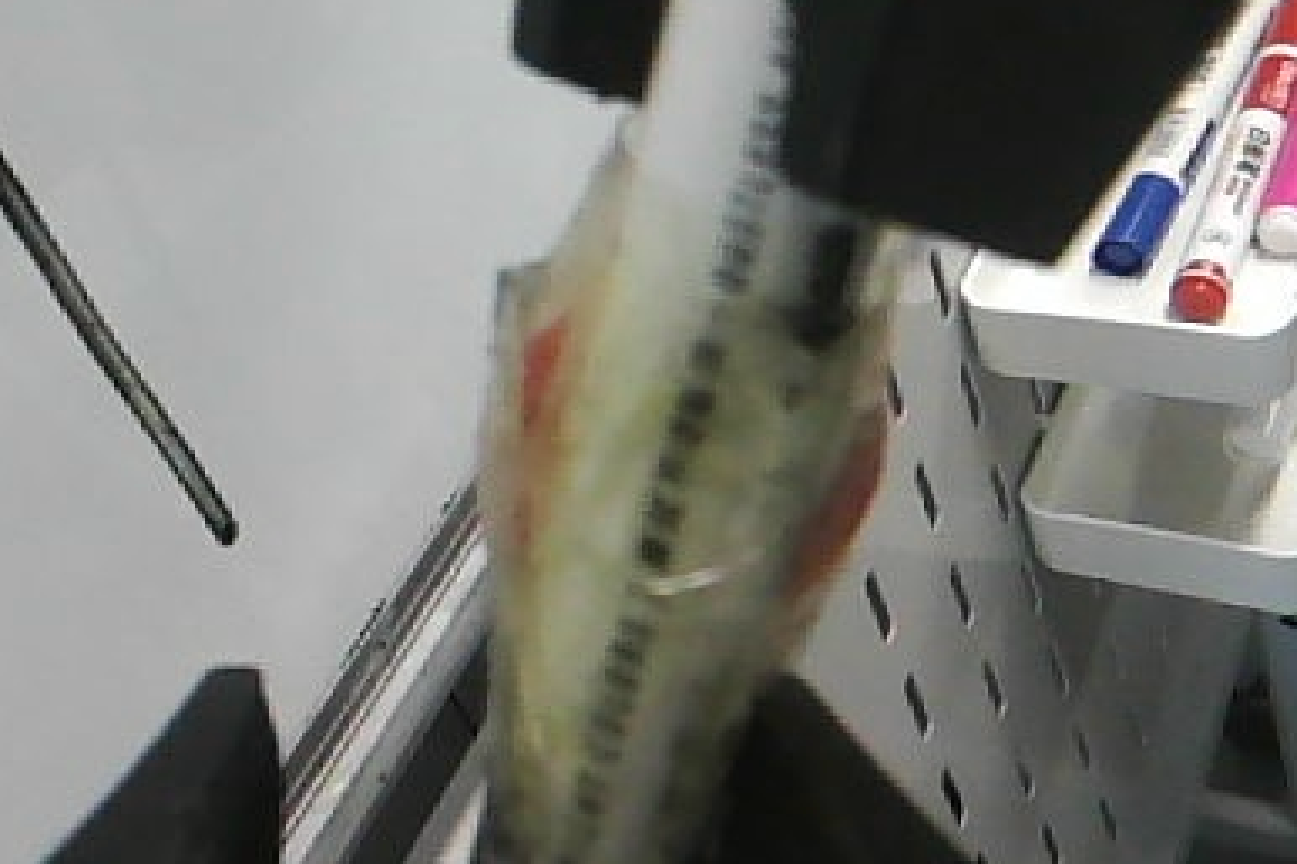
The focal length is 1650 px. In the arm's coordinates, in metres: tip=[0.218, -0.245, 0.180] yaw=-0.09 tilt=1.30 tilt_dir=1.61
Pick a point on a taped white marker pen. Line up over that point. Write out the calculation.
Taped white marker pen: at (653, 590)
Going straight down, the gripper lands at: (494, 787)
Error right in the picture ≈ 0.017 m
Error up in the picture ≈ -0.003 m
Picture right, in the arm's axes = (cos(yaw), sin(yaw)) = (cos(-0.09), sin(-0.09)) = (0.996, -0.090)
Picture up, in the arm's axes = (-sin(yaw), cos(yaw)) = (0.090, 0.996)
Move = error right × picture right + error up × picture up = 0.017 × (0.996, -0.090) + (-0.003) × (0.090, 0.996) = (0.017, -0.005) m
New position = tip + move = (0.218, -0.245) + (0.017, -0.005) = (0.235, -0.250) m
Length of the move = √(0.017² + (-0.005)²) = 0.018 m
Lined up to begin with (within 0.02 m)? 0.018 < 0.02, so yes
